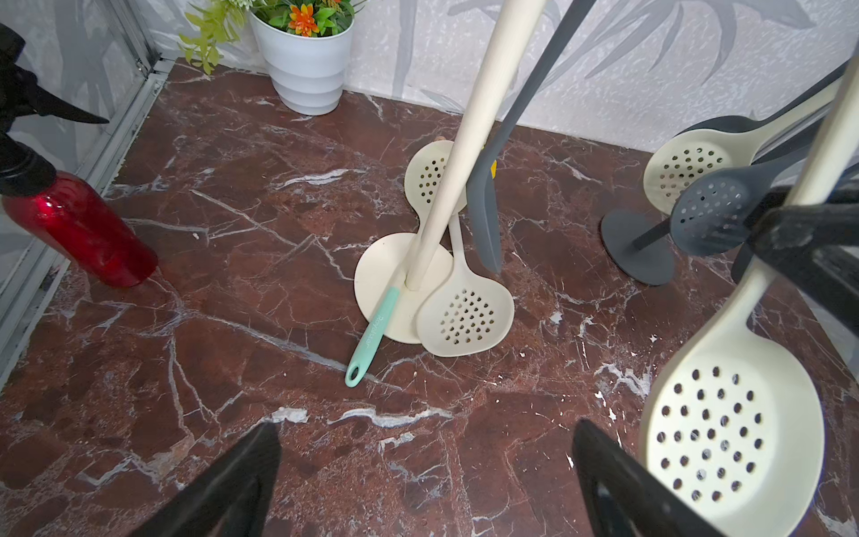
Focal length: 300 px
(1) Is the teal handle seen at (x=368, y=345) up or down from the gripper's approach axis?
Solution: To aim directly at the teal handle seen at (x=368, y=345), the end effector must shift, in its own frame, down.
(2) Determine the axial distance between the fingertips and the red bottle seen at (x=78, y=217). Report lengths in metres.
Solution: The red bottle seen at (x=78, y=217) is 0.161 m ahead.
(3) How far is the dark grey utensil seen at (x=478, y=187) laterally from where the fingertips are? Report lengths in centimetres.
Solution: That's 3.8 cm to the right.
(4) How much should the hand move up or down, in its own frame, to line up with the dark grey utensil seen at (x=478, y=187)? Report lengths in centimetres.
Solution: The up/down offset of the dark grey utensil seen at (x=478, y=187) from the tool axis, in gripper coordinates, is 3.6 cm up.
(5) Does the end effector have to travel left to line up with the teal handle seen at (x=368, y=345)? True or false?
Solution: True.
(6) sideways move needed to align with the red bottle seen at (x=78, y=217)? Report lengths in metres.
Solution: That's 0.268 m to the left.
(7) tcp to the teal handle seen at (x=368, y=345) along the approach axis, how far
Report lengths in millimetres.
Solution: 184 mm in the pointing direction.
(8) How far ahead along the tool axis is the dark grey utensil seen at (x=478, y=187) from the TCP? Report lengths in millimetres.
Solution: Approximately 163 mm.
